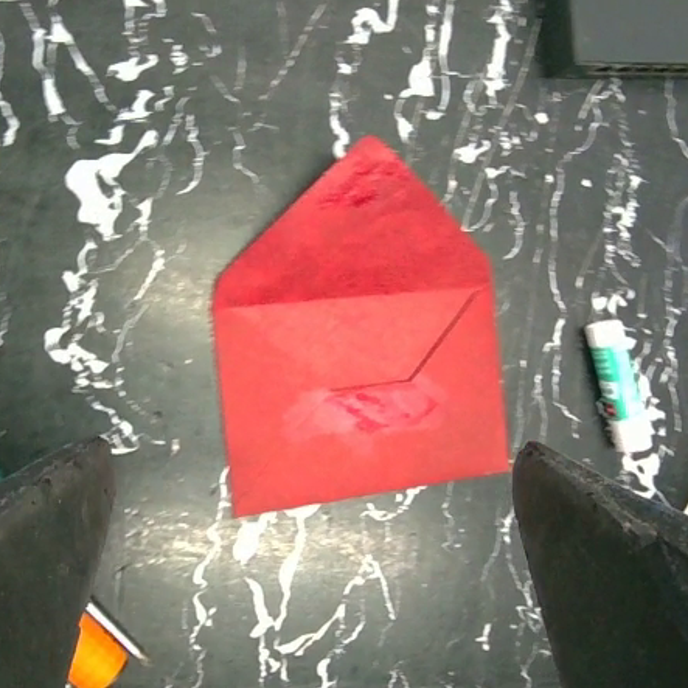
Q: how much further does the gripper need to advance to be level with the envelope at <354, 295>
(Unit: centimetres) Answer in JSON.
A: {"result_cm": 18.4}
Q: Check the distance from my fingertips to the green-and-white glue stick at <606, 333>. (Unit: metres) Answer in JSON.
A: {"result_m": 0.308}
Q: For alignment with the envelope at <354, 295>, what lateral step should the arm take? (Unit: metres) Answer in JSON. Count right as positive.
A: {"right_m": 0.020}
